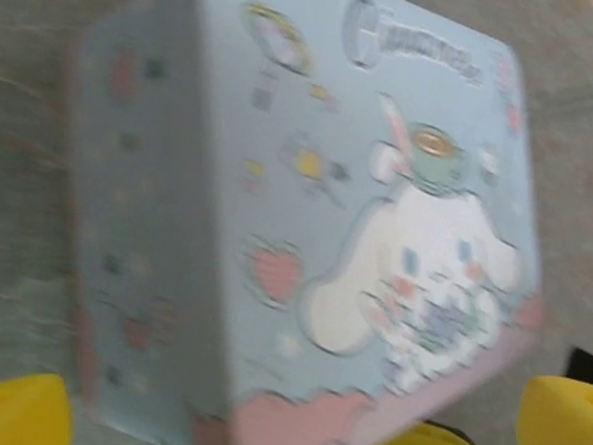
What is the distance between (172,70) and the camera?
12.5 centimetres

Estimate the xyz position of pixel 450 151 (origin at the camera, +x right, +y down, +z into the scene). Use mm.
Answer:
(52, -24, 188)

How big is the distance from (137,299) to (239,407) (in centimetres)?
4.2

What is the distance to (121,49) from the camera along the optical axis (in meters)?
0.144

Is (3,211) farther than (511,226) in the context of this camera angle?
No

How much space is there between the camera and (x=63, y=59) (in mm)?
170

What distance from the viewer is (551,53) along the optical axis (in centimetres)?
50.7

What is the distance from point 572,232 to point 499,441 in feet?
0.738

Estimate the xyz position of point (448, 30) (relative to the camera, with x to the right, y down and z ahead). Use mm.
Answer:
(53, -68, 194)

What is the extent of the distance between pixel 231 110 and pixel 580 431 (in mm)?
87

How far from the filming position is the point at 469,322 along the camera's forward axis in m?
0.190

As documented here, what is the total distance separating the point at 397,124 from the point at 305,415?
3.39 inches

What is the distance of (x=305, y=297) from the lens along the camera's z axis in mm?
134

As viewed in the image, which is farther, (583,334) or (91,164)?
(583,334)

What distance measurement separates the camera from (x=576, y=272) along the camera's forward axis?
1.659 feet

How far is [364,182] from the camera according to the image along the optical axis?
153 mm

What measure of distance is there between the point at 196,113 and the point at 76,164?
0.067 metres

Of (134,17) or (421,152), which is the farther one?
(421,152)

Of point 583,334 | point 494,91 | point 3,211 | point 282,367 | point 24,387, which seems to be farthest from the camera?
point 583,334

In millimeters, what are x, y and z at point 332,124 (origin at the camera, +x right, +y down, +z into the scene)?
(9, -26, 144)

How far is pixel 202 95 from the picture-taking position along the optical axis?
119mm

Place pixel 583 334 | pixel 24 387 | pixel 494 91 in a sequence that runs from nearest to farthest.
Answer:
pixel 24 387
pixel 494 91
pixel 583 334
